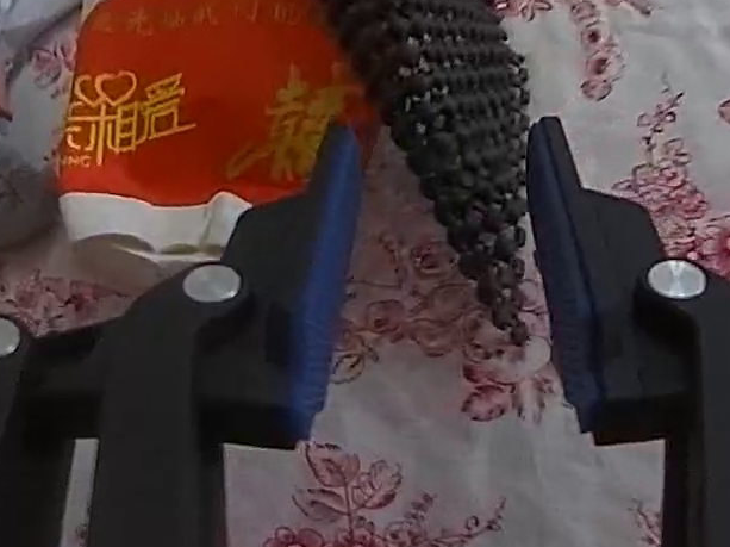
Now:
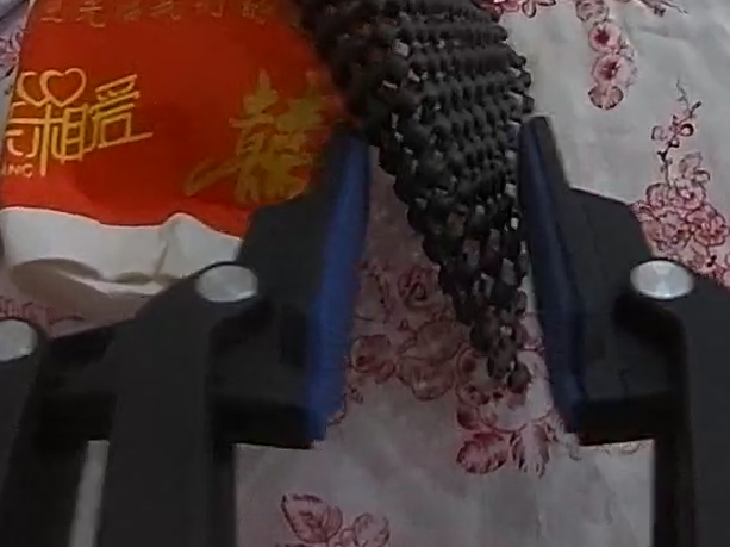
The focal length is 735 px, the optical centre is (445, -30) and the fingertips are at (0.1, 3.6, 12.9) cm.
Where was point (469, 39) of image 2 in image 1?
[473, 37]
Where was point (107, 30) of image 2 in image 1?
[154, 36]
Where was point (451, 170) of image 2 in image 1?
[459, 144]
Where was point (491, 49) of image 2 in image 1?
[493, 46]
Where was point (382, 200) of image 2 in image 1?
[396, 182]
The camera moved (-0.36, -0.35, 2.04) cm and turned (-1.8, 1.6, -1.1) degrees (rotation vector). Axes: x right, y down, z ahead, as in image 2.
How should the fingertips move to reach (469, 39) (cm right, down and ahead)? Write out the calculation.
In image 1: (473, 37)
Lens distortion: small
With the camera's turn undone = (473, 37) rotated by (1.8, -1.6, 1.1) degrees = (451, 14)
Disparity in y = 14 - 39 = -25 px
Pixels from centre = 14 - (-30) = 44 px
Depth = (focal length * move down - pixels from centre * move ahead) / disparity = (735 * (-0.35) - 44 * 2.04) / (-25) = (-257.25 - 89.76) / (-25) = -347.01 / (-25) = 13.9 cm
Right of the camera = (x - centre x) * depth / focal length = (469 - 445) * 13.9 / 735 = 0.5 cm
Down from the camera = (y - centre y) * depth / focal length = (39 - (-30)) * 13.9 / 735 = 1.3 cm
From the fingertips = (right, down, depth) - fingertips = (0.5, 1.3, 13.9) - (0.1, 3.6, 12.9) = (0.4, -2.3, 1.0) cm
Would the fingertips close on that exact spot? no
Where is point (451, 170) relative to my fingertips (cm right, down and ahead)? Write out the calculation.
In image 1: (459, 144)
Lens distortion: small
With the camera's turn undone = (459, 144) rotated by (1.8, -1.6, 1.1) degrees = (435, 120)
Disparity in y = 120 - 170 = -50 px
Pixels from centre = 120 - (-30) = 150 px
Depth = (focal length * move down - pixels from centre * move ahead) / disparity = (735 * (-0.35) - 150 * 2.04) / (-50) = (-257.25 - 306) / (-50) = -563.25 / (-50) = 11.3 cm
Right of the camera = (x - centre x) * depth / focal length = (451 - 445) * 11.3 / 735 = 0.1 cm
Down from the camera = (y - centre y) * depth / focal length = (170 - (-30)) * 11.3 / 735 = 3.1 cm
From the fingertips = (right, down, depth) - fingertips = (0.1, 3.1, 11.3) - (0.1, 3.6, 12.9) = (0.0, -0.5, -1.6) cm
Would the fingertips close on that exact spot? yes
